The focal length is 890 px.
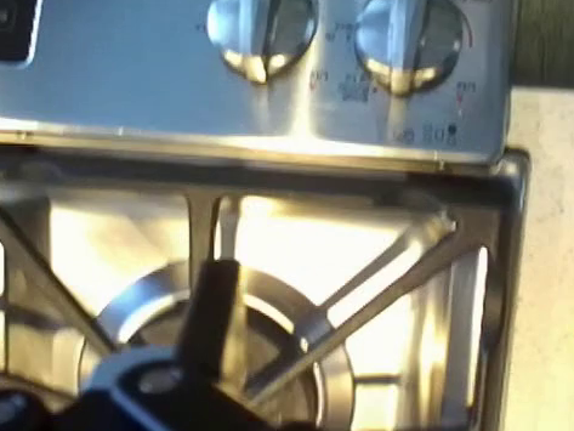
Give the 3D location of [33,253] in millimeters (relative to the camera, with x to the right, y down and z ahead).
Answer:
(-76, 11, 268)

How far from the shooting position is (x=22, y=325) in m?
0.288

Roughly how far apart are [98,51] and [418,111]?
9.4cm

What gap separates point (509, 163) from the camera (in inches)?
10.82

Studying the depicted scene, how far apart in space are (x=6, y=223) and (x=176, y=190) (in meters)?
0.051

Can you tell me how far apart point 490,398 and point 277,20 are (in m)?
0.133

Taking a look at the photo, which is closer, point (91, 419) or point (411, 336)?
point (91, 419)

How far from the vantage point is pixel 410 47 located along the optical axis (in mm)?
251

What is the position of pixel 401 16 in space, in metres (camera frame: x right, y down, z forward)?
(0.032, -0.057, 0.251)

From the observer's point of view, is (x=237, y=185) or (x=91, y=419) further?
(x=237, y=185)

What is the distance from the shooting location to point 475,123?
0.259m

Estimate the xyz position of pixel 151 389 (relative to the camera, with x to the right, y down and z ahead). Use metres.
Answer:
(-0.017, 0.022, 0.114)

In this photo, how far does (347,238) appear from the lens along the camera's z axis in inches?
10.95

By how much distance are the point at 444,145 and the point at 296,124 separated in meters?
0.043

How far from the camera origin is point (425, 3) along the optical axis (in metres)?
0.254

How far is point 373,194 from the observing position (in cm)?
26.1

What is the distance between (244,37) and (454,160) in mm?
70

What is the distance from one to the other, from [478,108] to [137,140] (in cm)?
10.0

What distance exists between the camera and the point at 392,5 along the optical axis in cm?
25.3

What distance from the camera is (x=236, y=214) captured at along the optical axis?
272 millimetres
